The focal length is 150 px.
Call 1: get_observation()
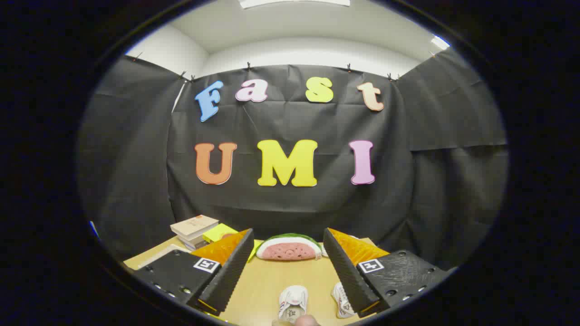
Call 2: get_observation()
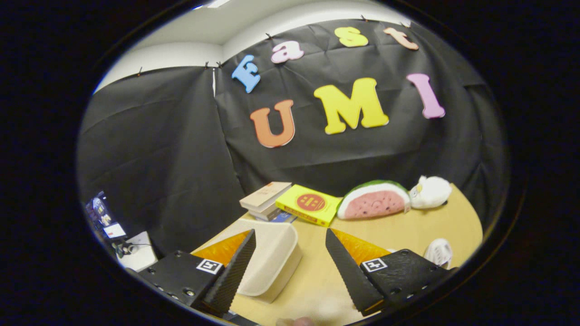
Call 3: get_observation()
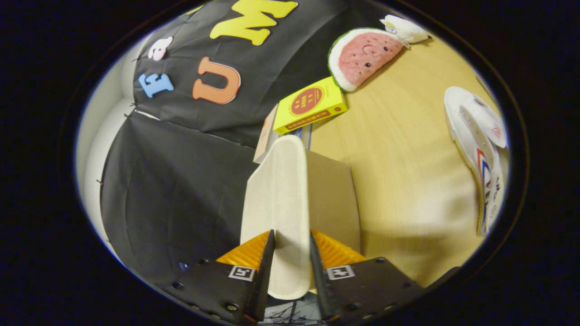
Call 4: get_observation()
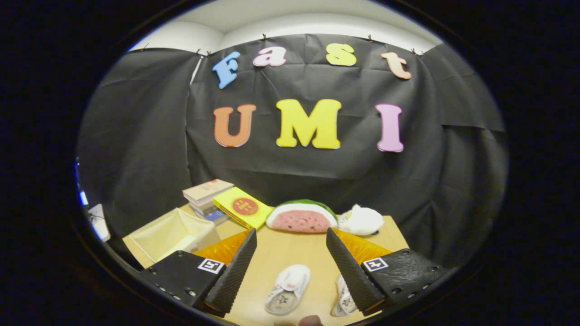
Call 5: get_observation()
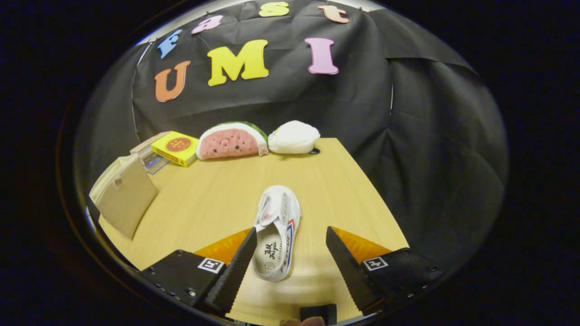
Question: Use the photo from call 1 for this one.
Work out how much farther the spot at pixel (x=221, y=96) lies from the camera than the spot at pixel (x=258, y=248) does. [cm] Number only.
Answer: 31.7

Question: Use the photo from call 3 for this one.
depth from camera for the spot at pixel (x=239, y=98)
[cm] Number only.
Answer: 68.9

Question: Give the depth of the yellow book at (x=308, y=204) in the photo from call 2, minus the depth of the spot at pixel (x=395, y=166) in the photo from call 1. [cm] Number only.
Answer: -22.9

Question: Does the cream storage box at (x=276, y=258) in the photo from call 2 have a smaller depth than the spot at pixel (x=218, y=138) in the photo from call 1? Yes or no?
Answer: Yes

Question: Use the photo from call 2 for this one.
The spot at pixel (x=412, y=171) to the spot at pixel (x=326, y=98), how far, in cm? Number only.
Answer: 67.6

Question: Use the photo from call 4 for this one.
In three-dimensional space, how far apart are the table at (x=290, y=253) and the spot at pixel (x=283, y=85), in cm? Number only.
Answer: 94.4

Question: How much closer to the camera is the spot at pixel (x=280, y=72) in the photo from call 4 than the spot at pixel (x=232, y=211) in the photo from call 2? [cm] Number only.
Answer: 32.5

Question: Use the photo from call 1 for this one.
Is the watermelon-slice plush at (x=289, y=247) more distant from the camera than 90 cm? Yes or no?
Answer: No

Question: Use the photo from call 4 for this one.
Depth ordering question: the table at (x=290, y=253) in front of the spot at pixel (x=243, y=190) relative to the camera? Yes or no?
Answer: Yes

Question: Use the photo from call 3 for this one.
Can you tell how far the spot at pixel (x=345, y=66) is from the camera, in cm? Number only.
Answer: 27.4

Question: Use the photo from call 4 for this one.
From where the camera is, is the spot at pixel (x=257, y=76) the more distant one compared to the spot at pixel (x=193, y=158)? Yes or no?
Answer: No

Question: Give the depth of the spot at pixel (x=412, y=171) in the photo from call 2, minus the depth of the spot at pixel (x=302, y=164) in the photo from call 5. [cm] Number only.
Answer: 11.6

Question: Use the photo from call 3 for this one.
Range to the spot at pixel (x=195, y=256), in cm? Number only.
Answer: 62.6

